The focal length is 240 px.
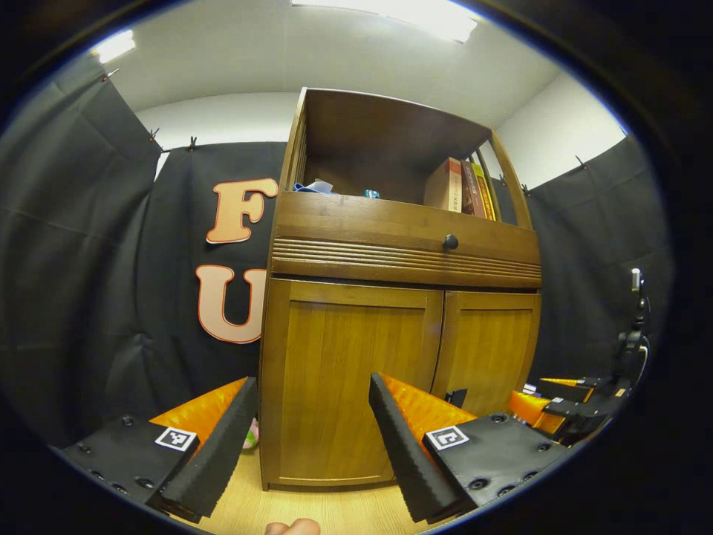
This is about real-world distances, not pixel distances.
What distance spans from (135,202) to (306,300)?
33.93 inches

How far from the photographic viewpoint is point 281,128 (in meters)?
1.05

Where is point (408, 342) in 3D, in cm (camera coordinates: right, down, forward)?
(8.2, 12.7, 33.7)

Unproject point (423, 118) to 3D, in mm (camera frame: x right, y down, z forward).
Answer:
(234, -511, 578)

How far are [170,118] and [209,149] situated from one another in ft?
2.48

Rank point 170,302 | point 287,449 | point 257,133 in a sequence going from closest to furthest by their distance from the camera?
point 287,449
point 170,302
point 257,133

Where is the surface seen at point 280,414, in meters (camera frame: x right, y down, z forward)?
(-0.099, 0.246, 0.271)

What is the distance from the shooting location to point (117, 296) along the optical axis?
1.518ft

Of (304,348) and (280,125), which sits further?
(280,125)

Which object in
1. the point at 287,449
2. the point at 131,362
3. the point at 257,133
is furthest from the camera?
the point at 257,133

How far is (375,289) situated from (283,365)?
0.17 metres

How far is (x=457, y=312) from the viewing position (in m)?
0.35

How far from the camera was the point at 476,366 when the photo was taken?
1.133 ft

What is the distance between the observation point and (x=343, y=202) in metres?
0.36

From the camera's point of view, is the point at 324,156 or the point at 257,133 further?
the point at 257,133

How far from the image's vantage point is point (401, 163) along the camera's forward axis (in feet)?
2.69

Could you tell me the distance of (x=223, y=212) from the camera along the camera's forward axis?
2.590 feet

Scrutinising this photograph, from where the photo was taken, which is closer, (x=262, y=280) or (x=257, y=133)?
(x=262, y=280)

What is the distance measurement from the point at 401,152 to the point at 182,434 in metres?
0.92

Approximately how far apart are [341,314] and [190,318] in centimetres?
71.4

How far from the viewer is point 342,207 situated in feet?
1.16

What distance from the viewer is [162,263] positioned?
0.66 meters

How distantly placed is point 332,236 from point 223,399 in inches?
10.88
